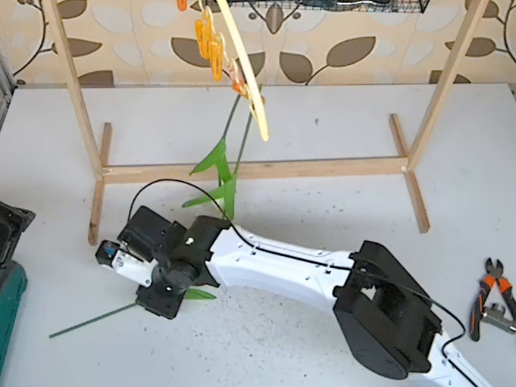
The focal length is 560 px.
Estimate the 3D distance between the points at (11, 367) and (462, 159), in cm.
88.3
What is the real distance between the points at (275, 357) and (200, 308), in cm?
14.2
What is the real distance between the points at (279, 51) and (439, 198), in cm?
44.2
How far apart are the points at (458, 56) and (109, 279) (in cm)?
62.1
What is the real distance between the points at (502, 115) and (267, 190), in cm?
54.4
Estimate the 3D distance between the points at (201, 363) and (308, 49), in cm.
66.2
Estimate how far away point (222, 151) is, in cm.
91.0
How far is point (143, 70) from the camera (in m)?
1.237
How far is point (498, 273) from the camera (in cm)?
93.7
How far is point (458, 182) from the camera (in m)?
1.076
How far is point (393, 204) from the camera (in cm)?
103.4
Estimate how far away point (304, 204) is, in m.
1.031
